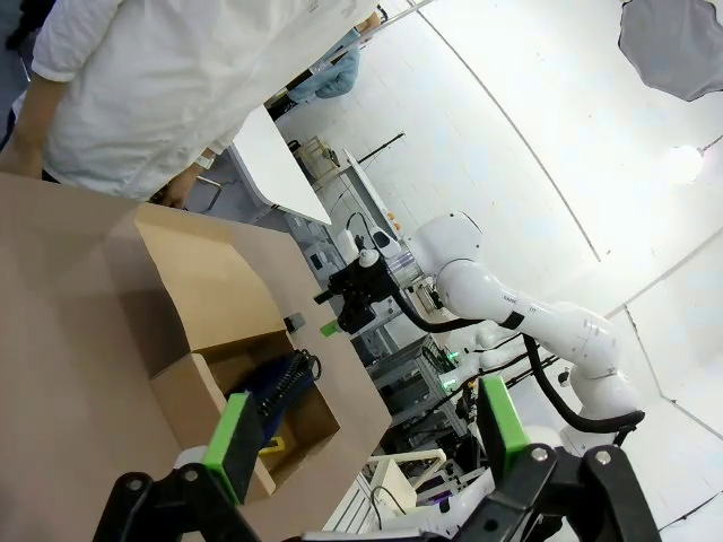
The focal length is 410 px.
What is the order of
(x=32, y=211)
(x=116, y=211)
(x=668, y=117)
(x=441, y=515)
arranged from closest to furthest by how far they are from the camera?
(x=32, y=211)
(x=116, y=211)
(x=441, y=515)
(x=668, y=117)

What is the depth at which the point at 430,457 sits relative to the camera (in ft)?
4.671

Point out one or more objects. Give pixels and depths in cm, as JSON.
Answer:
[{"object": "navy pouch", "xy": [276, 385], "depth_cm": 51.7}, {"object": "plain brown box", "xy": [203, 282], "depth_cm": 50.1}]

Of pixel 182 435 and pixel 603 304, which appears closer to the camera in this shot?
pixel 182 435

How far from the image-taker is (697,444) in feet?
8.233

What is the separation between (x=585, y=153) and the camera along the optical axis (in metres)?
3.758

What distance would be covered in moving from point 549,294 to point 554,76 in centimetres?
242.0

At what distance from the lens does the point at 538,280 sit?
3987 mm

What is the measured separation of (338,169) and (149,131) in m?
3.404

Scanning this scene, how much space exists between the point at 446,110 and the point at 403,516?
417.8 centimetres

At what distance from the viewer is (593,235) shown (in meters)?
3.783

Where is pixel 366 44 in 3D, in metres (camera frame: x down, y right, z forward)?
(-2.815, 0.038, 4.414)

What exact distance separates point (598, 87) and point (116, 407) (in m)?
4.906

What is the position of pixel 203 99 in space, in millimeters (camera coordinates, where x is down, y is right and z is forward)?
(-246, -221, 503)

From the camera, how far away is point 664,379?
357.4 centimetres

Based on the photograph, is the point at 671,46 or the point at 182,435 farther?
the point at 671,46

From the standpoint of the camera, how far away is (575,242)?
3.849m

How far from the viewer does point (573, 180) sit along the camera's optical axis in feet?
12.532
